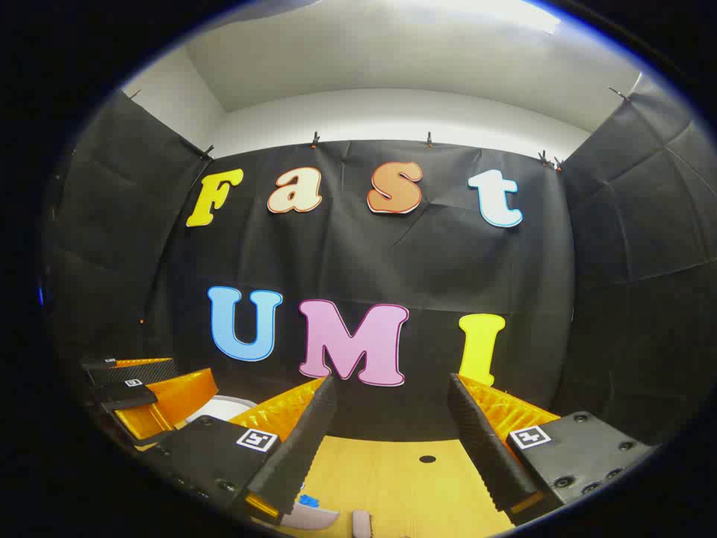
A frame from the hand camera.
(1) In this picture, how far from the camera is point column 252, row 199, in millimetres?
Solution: It's roughly 855 mm from the lens.
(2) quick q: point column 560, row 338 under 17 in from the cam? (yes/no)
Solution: No
